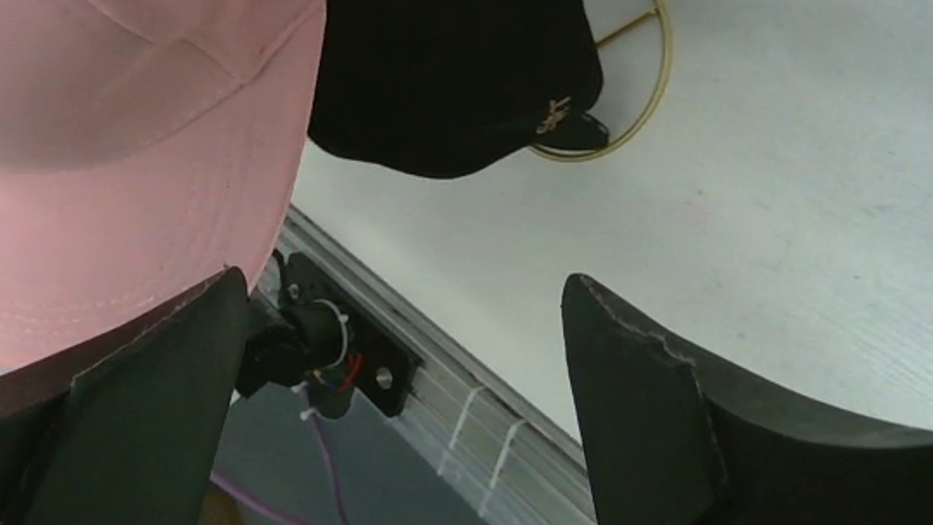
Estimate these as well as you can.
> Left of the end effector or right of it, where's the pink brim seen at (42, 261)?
From what I can see, left.
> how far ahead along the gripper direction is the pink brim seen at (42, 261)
About 0.030 m along the axis.
